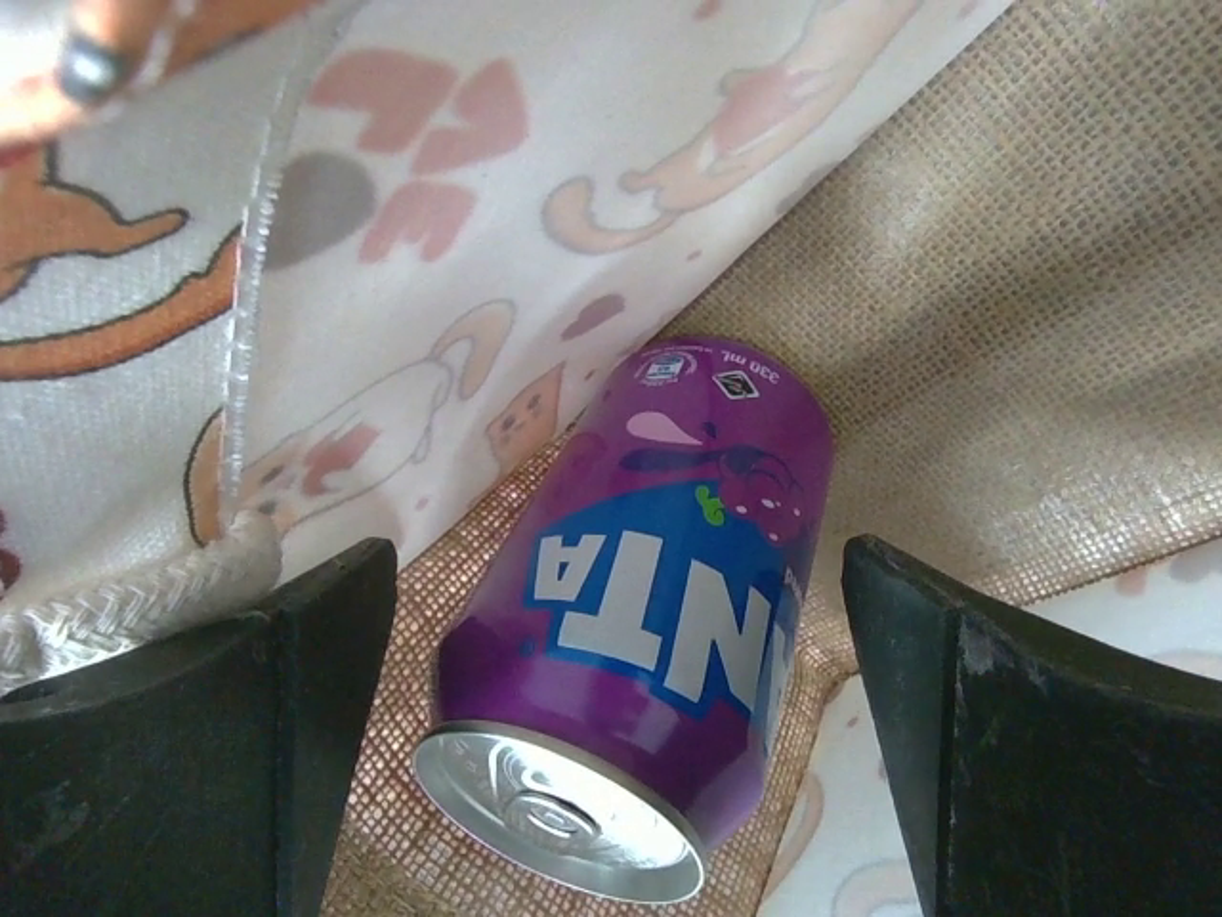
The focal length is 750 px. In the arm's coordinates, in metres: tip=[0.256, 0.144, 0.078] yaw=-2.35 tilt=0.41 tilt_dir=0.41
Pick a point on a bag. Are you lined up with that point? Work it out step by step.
Bag: at (955, 323)
Where the gripper would land: (618, 548)
Offset right in the picture ≈ 0.053 m
Offset up in the picture ≈ 0.026 m
Picture right, in the arm's axes = (cos(yaw), sin(yaw)) = (cos(-2.35), sin(-2.35)) = (-0.703, -0.711)
Picture up, in the arm's axes = (-sin(yaw), cos(yaw)) = (0.711, -0.703)
Move = offset right × picture right + offset up × picture up = 0.053 × (-0.703, -0.711) + 0.026 × (0.711, -0.703) = (-0.019, -0.056) m
New position = tip + move = (0.256, 0.144) + (-0.019, -0.056) = (0.237, 0.088) m
Distance to move = √((-0.019)² + (-0.056)²) = 0.059 m
Lined up (within 0.02 m)? 0.059 ≥ 0.02, so no
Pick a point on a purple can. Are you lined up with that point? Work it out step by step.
Purple can: at (669, 554)
Where the gripper would land: (618, 548)
Offset right in the picture ≈ 0.014 m
Offset up in the picture ≈ 0.015 m
Picture right, in the arm's axes = (cos(yaw), sin(yaw)) = (cos(-2.35), sin(-2.35)) = (-0.703, -0.711)
Picture up, in the arm's axes = (-sin(yaw), cos(yaw)) = (0.711, -0.703)
Move = offset right × picture right + offset up × picture up = 0.014 × (-0.703, -0.711) + 0.015 × (0.711, -0.703) = (0.001, -0.020) m
New position = tip + move = (0.256, 0.144) + (0.001, -0.020) = (0.257, 0.124) m
Distance to move = √(0.001² + (-0.020)²) = 0.02002 m
Lined up (within 0.02 m)? 0.02002 ≥ 0.02, so no
